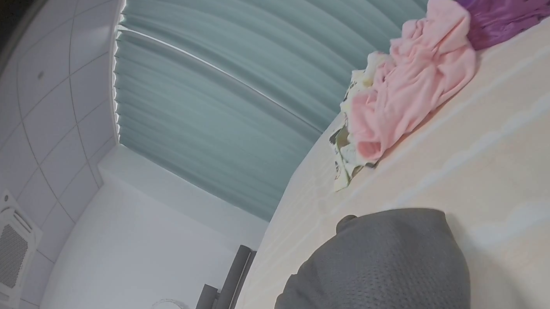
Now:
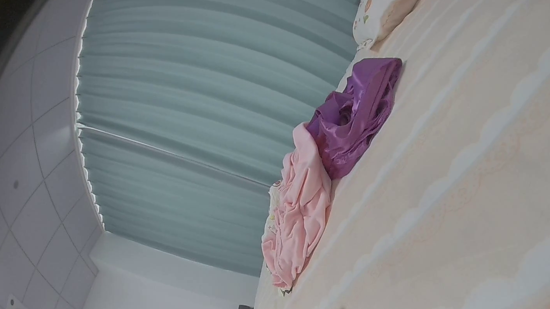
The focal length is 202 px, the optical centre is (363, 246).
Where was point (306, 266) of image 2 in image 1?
[424, 125]
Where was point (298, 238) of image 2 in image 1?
[430, 82]
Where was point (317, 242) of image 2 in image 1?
[458, 91]
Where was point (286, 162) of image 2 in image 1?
[409, 25]
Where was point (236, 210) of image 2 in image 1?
[264, 142]
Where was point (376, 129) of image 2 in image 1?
[549, 13]
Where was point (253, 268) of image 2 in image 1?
[264, 211]
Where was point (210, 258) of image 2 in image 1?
[222, 191]
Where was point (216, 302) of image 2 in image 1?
[218, 237]
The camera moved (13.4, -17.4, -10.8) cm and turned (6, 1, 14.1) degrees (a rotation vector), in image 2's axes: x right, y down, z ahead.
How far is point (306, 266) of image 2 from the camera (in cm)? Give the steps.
In image 1: (424, 125)
Lens distortion: too large to triangulate
Depth by eye ≈ 33.5 cm
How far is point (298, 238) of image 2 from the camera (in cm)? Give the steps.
In image 1: (430, 82)
Lens distortion: too large to triangulate
Depth by eye ≈ 32.1 cm
